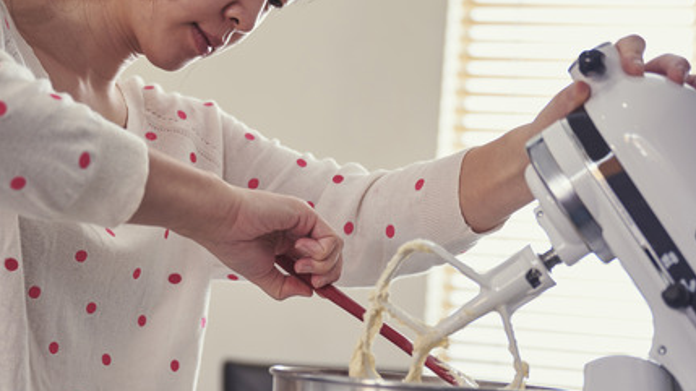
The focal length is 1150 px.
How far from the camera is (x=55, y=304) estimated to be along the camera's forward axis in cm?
95

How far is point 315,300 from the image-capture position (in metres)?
3.30

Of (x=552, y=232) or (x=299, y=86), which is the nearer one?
(x=552, y=232)

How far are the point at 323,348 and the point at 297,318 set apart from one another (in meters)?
0.11

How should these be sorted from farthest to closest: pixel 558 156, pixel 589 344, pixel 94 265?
pixel 589 344 → pixel 94 265 → pixel 558 156

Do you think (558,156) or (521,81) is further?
(521,81)

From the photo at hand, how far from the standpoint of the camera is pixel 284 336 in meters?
3.37

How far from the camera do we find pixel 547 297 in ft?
10.5

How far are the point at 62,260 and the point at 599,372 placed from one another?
1.47ft

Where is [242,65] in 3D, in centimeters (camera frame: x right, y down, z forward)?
(-32, -39, 344)

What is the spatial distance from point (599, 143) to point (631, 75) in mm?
61

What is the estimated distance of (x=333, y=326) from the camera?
333cm

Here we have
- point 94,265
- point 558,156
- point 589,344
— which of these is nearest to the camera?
point 558,156

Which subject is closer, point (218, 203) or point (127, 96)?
point (218, 203)

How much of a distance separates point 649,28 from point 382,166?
0.83m

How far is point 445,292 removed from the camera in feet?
11.0

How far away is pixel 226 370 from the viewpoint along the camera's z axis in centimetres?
266

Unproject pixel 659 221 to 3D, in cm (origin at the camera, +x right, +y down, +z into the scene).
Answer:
(20, 2, 76)

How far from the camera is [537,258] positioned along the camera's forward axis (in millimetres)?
812

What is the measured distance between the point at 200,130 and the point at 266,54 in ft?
7.49

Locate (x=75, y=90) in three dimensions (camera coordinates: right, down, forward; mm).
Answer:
(-246, -95, 1029)

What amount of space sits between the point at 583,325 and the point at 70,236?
94.5 inches

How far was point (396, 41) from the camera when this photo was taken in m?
3.34
